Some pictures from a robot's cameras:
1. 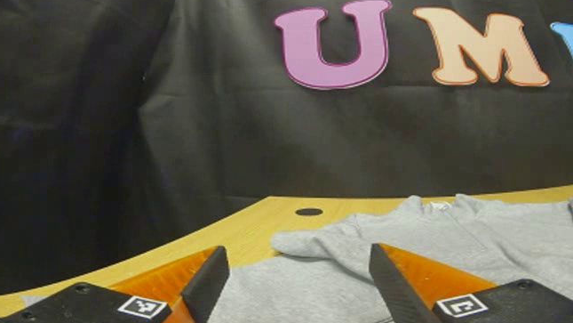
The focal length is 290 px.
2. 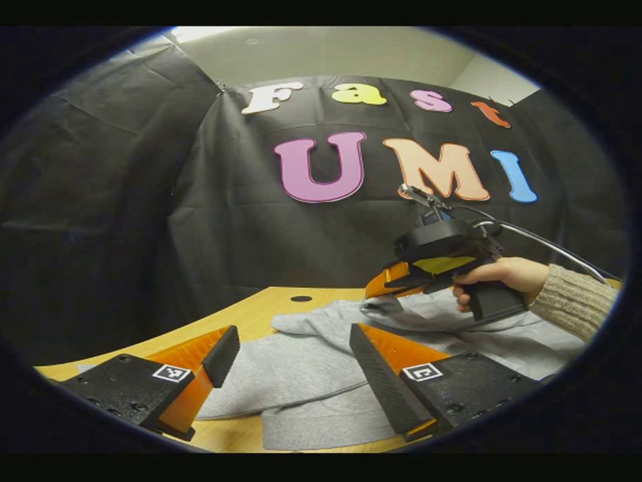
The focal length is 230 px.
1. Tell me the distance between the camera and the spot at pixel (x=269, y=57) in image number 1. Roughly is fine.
I'd say 0.79 meters.
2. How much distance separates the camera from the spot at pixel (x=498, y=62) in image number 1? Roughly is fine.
Looks like 0.61 meters.
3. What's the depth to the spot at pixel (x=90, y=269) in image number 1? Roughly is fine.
It's about 0.57 meters away.
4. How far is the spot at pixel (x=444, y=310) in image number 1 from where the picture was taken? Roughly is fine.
About 0.07 meters from the camera.
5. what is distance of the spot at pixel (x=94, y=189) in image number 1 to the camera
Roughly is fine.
It's about 0.61 meters away.
